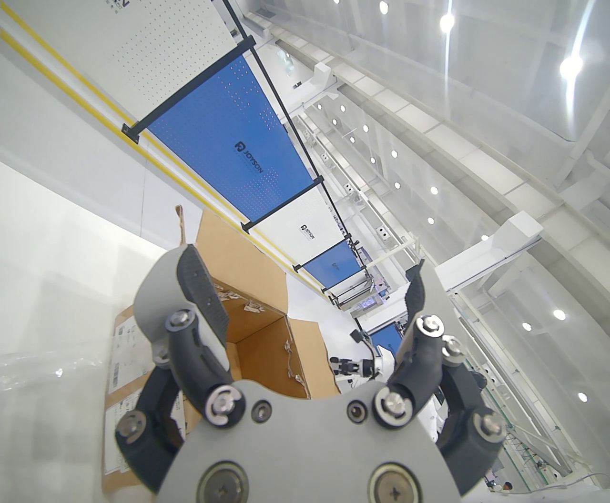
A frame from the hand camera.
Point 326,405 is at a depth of 0.06 metres.
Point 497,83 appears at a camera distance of 3.88 metres.
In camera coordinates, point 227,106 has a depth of 1.81 metres.
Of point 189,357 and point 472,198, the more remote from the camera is point 472,198.
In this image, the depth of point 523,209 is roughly 4.14 metres.
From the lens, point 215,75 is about 1.64 metres away.
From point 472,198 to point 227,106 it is 5.75 metres.
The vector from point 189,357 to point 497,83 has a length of 6.10 metres.
